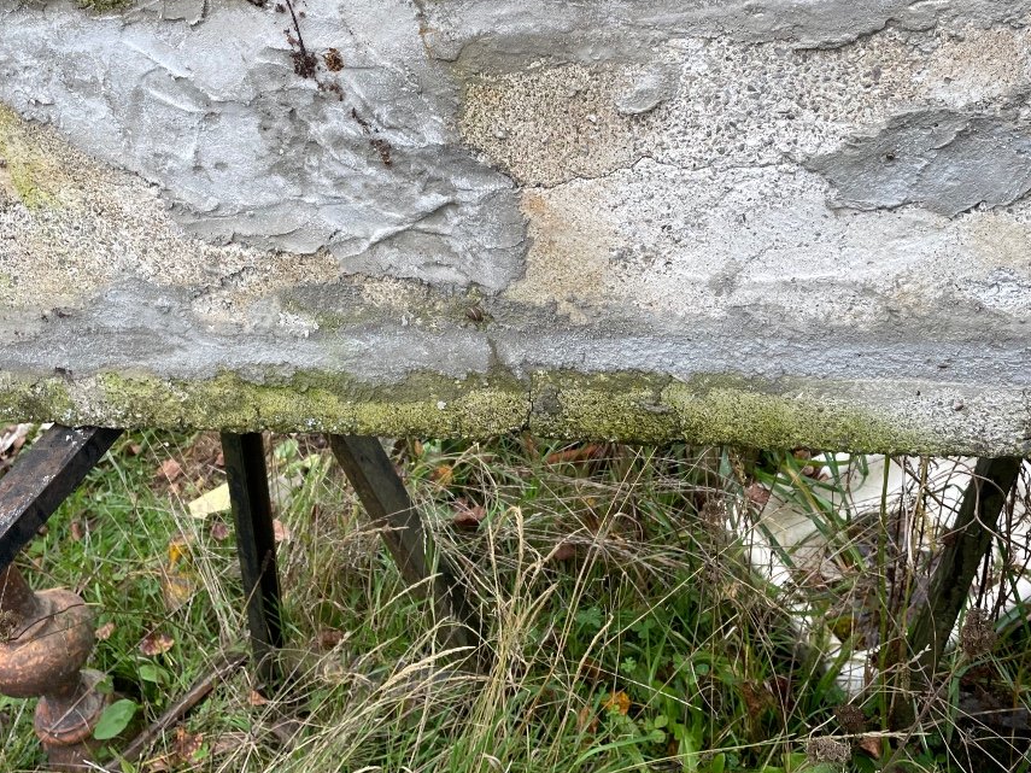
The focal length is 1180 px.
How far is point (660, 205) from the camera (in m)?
1.008
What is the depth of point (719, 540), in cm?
140.7
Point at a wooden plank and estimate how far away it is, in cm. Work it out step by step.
Position in the image: (253, 536)
Edge pixels: (241, 434), (268, 655)
Span in the image = sqrt((268 - 241)^2 + (655 - 434)^2) = 223 px
Real span ≈ 28.0 cm
Depth = focal length * real span / span in the image = 1180 * 28.0 / 223 = 148.2 cm
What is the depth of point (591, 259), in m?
1.049
